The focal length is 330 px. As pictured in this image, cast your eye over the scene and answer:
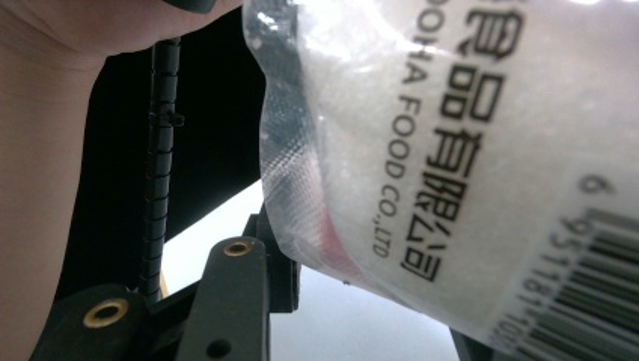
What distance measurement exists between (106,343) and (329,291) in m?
0.22

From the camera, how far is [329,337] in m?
0.24

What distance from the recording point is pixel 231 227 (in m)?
0.37

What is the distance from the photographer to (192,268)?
0.34 metres

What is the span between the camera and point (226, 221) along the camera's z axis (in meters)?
0.38

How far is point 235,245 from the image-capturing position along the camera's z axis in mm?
82

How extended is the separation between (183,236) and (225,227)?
5.8cm

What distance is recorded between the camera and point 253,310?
2.45 inches

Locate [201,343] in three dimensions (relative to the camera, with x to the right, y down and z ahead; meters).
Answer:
(-0.020, 0.027, 0.055)

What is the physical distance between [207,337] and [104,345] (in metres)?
0.02

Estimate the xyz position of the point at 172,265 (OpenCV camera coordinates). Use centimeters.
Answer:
(-16.1, 9.4, 35.9)

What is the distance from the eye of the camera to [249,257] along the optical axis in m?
0.08

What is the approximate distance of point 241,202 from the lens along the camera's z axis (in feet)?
1.29

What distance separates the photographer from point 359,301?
0.25 m

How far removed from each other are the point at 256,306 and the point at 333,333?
0.20 meters

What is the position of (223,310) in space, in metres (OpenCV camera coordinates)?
(-0.018, 0.025, 0.062)
